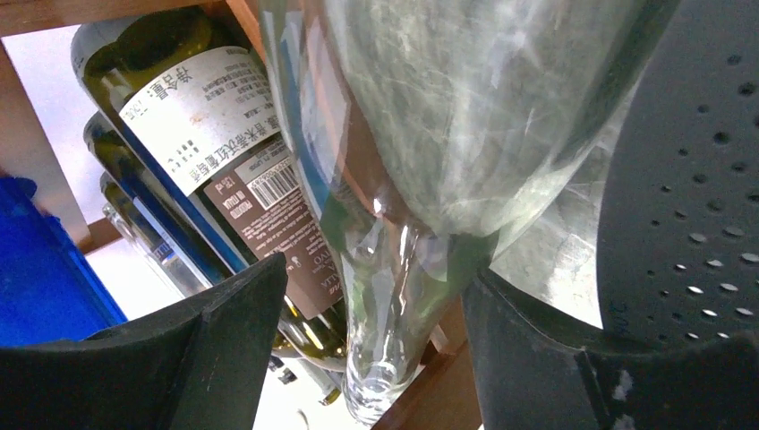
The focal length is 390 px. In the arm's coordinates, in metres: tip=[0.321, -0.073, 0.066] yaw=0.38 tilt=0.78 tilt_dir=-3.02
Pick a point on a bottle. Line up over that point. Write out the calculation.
Bottle: at (174, 84)
Going straight down, the gripper lands at: (378, 257)
Offset right in the picture ~ -0.103 m
Offset up in the picture ~ 0.047 m
Picture right, in the arm's axes = (cos(yaw), sin(yaw)) = (cos(0.38), sin(0.38)) = (0.929, 0.371)
Picture up, in the arm's axes = (-sin(yaw), cos(yaw)) = (-0.371, 0.929)
Move = offset right * picture right + offset up * picture up = -0.103 * (0.929, 0.371) + 0.047 * (-0.371, 0.929) = (-0.113, 0.005) m
New position = tip + move = (0.321, -0.073) + (-0.113, 0.005) = (0.208, -0.068) m
Length of the move = sqrt((-0.113)**2 + 0.005**2) = 0.113 m
Lined up before moving (within 0.02 m)? 0.113 >= 0.02, so no
